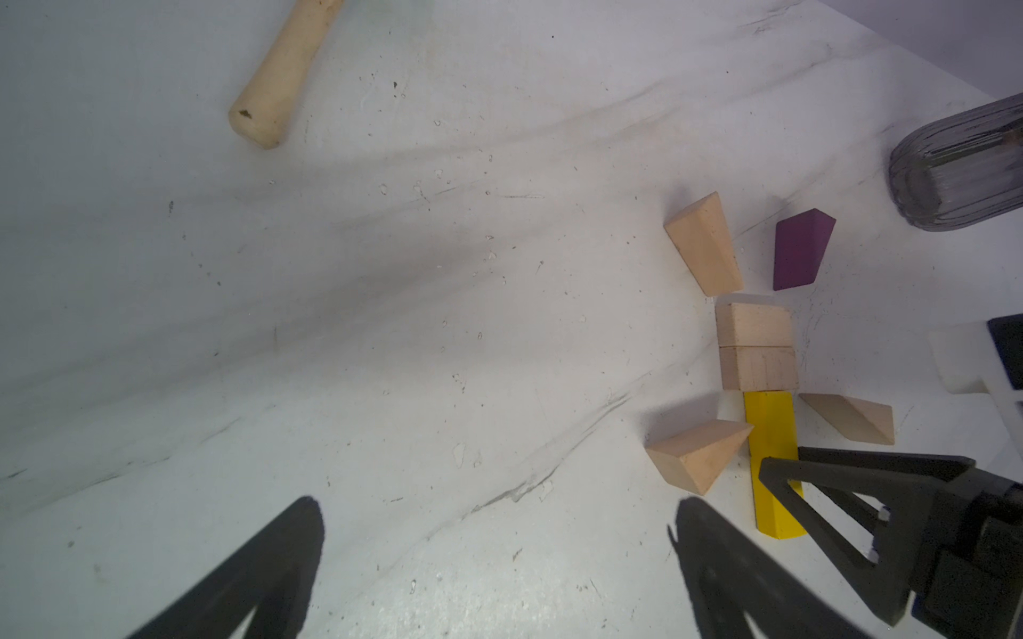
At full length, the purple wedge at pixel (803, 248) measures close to two inches.
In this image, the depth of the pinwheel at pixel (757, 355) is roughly ten inches.
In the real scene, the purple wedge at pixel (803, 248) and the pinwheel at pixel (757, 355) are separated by four inches, point to point.
